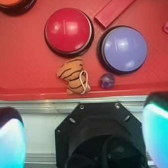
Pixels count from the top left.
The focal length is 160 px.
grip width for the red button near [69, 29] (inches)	3
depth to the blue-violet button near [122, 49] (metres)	0.27
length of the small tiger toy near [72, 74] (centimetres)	6
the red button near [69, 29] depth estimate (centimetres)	26
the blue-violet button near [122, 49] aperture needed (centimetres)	8
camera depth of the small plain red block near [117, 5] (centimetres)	28
